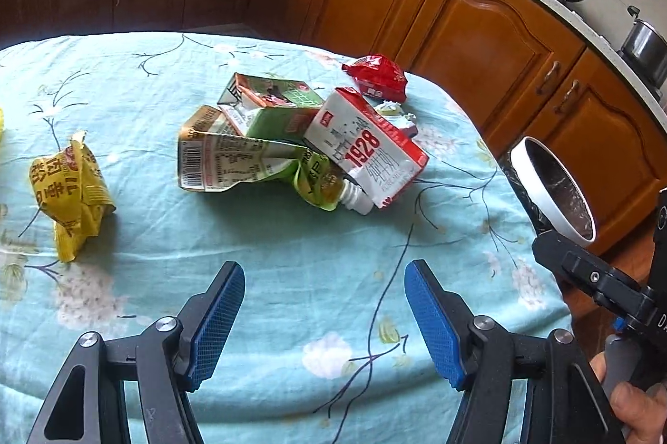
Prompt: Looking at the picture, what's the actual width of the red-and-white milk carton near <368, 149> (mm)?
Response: 52 millimeters

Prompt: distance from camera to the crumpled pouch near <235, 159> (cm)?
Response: 20.2 centimeters

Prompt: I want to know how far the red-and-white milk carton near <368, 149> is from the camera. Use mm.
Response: 221 millimeters

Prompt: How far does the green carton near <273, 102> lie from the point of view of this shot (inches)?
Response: 8.7 inches

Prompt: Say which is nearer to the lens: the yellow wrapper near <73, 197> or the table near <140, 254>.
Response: the yellow wrapper

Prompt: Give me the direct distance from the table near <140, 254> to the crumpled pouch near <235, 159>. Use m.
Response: 0.092 meters

